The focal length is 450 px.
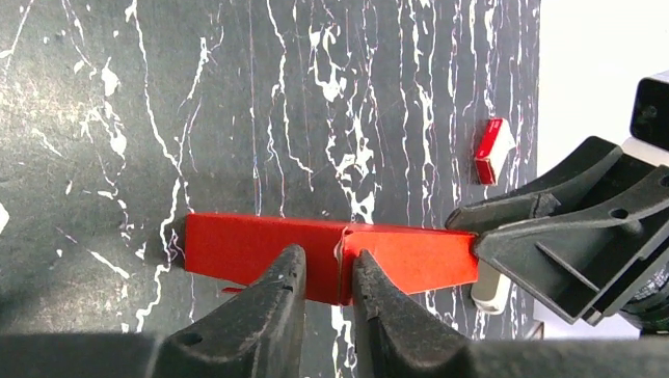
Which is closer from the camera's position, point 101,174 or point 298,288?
point 298,288

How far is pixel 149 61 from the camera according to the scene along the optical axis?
0.17m

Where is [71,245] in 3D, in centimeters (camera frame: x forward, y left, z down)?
(15.0, 8.9, 1.9)

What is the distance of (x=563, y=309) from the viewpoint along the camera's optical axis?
0.812ft

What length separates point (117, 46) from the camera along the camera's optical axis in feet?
0.53

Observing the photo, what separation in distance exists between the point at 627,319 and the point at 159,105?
326 mm

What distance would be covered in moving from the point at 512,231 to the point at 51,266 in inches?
7.93

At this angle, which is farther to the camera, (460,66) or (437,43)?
(460,66)

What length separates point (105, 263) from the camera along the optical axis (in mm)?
160

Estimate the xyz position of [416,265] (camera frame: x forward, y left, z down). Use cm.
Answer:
(17.9, -3.3, 3.1)

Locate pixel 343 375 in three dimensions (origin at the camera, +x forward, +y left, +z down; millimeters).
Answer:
(284, -6, 120)

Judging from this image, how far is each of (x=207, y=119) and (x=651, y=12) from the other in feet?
2.28

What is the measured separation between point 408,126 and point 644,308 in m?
0.20

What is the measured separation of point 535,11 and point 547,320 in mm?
489

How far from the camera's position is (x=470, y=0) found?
0.44 meters

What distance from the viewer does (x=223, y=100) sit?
0.662 ft

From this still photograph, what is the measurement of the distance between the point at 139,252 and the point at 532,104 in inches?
24.52

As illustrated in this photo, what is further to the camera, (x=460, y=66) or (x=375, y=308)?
(x=460, y=66)

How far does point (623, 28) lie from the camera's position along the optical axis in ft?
2.13

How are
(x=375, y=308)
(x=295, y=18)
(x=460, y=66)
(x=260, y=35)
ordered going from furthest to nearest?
1. (x=460, y=66)
2. (x=295, y=18)
3. (x=260, y=35)
4. (x=375, y=308)

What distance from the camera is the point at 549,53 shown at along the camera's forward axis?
0.71 meters

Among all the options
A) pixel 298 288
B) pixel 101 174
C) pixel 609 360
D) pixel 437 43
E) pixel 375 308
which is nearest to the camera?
pixel 609 360

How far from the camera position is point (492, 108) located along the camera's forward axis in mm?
512
